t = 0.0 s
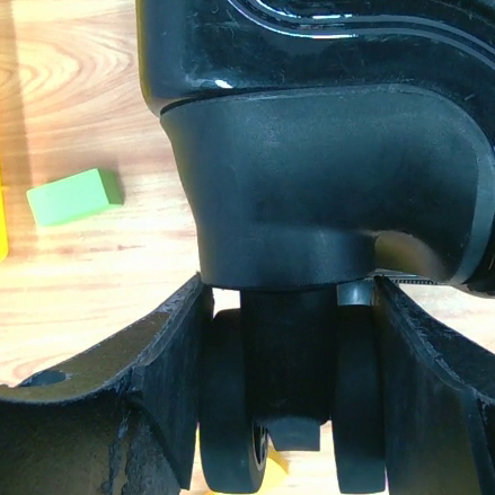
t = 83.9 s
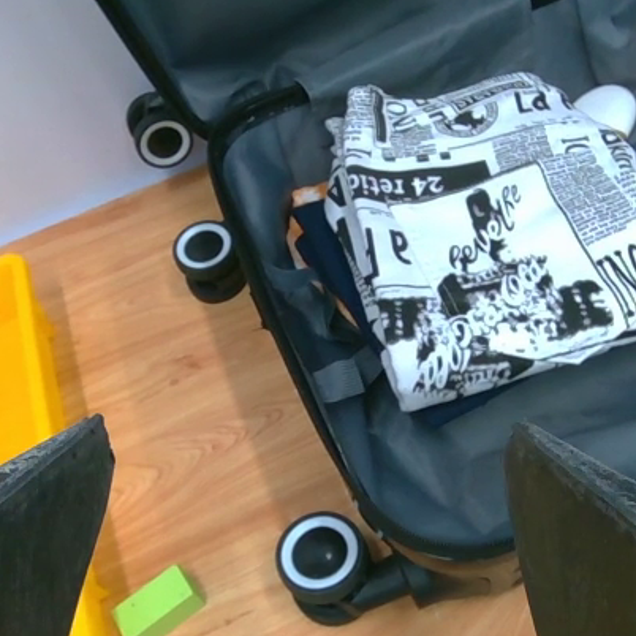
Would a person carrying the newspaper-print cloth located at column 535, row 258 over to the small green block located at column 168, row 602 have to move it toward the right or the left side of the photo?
Left

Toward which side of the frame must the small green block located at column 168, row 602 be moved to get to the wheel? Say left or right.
Right

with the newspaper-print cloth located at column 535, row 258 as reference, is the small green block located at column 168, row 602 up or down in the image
Down

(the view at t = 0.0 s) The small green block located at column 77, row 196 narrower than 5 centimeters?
Yes

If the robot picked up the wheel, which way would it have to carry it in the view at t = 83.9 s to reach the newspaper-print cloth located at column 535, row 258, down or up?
Up

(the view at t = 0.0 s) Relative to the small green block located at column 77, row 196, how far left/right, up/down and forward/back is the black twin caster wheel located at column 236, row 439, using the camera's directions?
12.6 centimeters to the right / 6.8 centimeters down / 20.0 centimeters back

